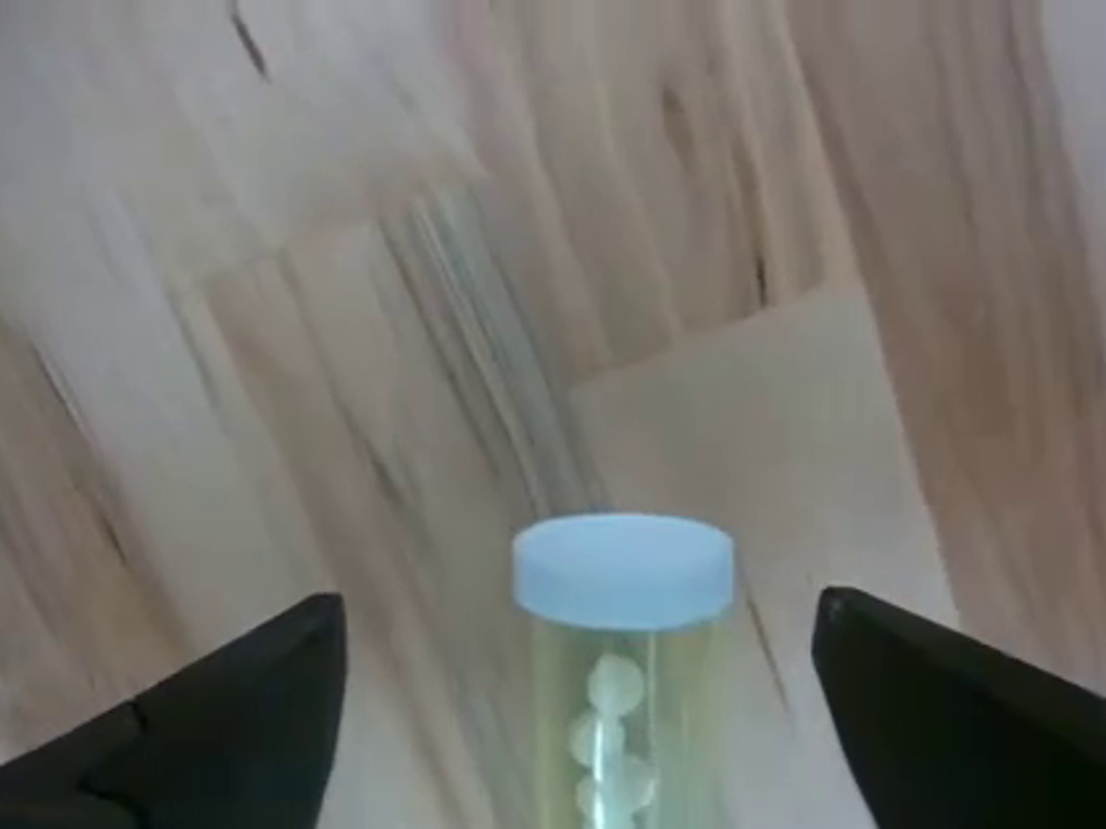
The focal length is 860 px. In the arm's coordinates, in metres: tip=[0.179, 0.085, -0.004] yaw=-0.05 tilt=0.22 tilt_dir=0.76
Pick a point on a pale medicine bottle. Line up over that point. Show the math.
Pale medicine bottle: at (625, 751)
Spot straight below the gripper: (575, 620)
Error right in the picture ≈ 0.009 m
Error up in the picture ≈ -0.024 m
Picture right, in the arm's axes = (cos(yaw), sin(yaw)) = (cos(-0.05), sin(-0.05)) = (0.999, -0.050)
Picture up, in the arm's axes = (-sin(yaw), cos(yaw)) = (0.050, 0.999)
Move = error right × picture right + error up × picture up = 0.009 × (0.999, -0.050) + (-0.024) × (0.050, 0.999) = (0.008, -0.024) m
New position = tip + move = (0.179, 0.085) + (0.008, -0.024) = (0.187, 0.061) m
Length of the move = √(0.008² + (-0.024)²) = 0.025 m
Lined up before the move (within 0.02 m)? 0.025 ≥ 0.02, so no
